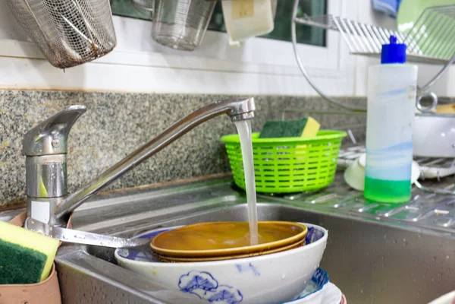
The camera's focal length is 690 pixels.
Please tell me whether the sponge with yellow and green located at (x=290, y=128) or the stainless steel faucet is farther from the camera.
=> sponge with yellow and green
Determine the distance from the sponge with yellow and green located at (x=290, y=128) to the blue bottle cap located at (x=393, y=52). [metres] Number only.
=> 0.209
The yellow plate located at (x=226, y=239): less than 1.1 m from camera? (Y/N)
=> Y.
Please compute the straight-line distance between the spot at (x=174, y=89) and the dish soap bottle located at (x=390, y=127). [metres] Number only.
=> 0.359
